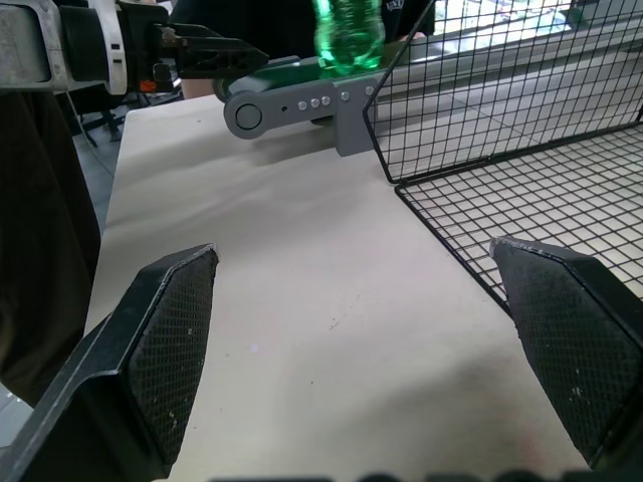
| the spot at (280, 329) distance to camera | 220 mm |
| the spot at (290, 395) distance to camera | 186 mm |
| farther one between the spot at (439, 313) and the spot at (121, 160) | the spot at (121, 160) |
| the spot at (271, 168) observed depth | 380 mm |
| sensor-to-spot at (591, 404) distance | 67 mm |
